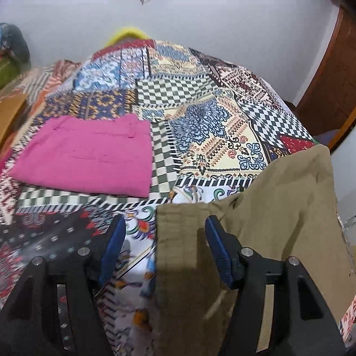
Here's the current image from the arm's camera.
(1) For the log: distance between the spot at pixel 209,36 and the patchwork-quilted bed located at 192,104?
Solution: About 50.4 in apart.
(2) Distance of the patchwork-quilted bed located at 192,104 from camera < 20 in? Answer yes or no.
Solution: Yes.
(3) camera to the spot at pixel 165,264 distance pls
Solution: Estimated at 4.7 in.
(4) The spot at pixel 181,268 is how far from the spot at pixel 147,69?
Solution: Best guess: 18.7 in.
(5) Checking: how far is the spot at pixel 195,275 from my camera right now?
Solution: I'd say 4.5 in.
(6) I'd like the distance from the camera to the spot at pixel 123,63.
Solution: About 15.3 in.
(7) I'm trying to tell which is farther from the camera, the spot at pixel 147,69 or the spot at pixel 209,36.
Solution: The spot at pixel 209,36, by depth.
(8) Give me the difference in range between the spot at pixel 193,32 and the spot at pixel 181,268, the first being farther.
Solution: I'd say 34.1 in.
